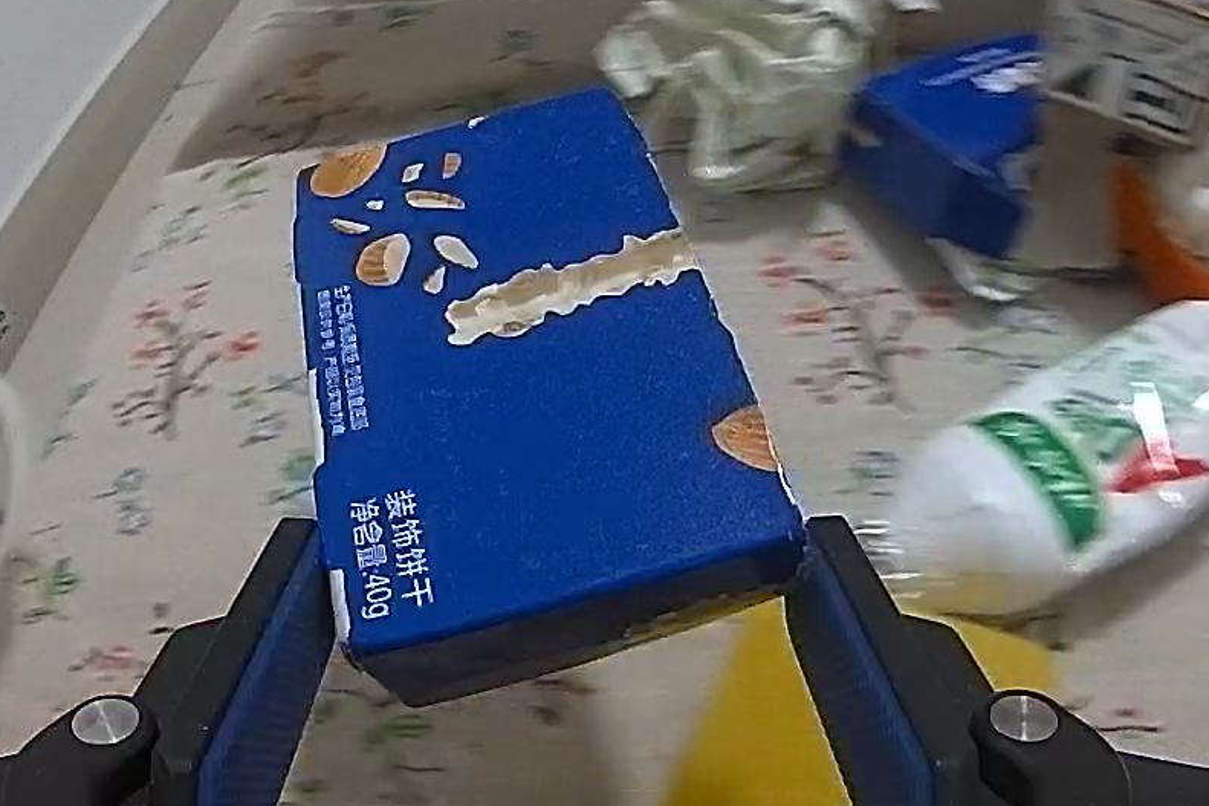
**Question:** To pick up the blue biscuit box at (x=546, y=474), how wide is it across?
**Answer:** Around 0.056 meters.

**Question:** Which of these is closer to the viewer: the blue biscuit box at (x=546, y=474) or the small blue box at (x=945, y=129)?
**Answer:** The blue biscuit box.

